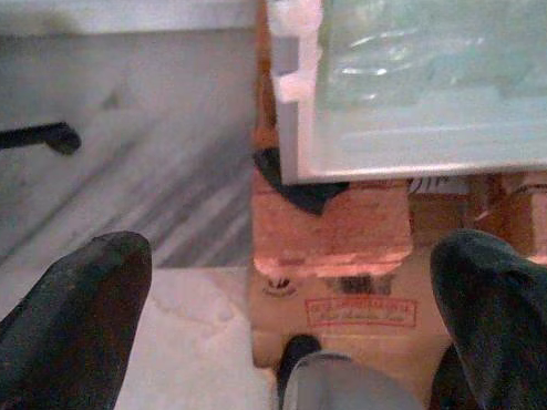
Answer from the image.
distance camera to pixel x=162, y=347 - 0.702 m
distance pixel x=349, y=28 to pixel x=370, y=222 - 0.227 m
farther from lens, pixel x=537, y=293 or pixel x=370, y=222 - pixel x=370, y=222
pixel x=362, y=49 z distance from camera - 0.496 m
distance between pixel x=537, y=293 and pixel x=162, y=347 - 0.702 m
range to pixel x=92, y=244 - 0.084 m
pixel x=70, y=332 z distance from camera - 0.063 m
